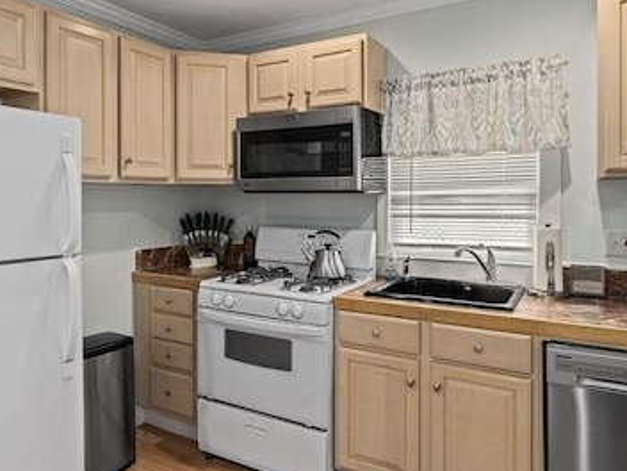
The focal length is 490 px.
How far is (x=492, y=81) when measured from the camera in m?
2.46

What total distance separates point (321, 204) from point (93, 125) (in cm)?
140

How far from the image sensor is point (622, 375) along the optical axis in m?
1.81

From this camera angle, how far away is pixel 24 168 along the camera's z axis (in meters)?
1.59

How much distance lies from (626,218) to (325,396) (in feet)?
5.40

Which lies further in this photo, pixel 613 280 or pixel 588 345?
pixel 613 280

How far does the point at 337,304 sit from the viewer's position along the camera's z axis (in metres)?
2.38

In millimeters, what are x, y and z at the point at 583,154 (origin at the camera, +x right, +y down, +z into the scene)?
(1315, -405, 2380)

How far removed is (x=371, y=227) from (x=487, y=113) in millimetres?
918

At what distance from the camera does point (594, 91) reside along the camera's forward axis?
2.32m

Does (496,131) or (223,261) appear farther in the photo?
(223,261)

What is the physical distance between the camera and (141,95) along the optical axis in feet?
8.94

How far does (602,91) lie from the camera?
207cm

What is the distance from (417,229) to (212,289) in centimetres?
121

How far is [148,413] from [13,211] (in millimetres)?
1971

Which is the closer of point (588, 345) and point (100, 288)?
point (588, 345)

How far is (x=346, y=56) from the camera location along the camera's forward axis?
2.57m

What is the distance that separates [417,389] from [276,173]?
4.50 ft

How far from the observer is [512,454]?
205 cm

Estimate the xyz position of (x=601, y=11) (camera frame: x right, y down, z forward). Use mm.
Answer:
(1224, -958, 2022)

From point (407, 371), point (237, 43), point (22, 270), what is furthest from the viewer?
point (237, 43)

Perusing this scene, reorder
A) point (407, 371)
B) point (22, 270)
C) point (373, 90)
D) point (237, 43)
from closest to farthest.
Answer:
point (22, 270), point (407, 371), point (373, 90), point (237, 43)

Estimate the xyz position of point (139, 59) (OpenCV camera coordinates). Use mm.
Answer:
(-1012, -1024, 2708)
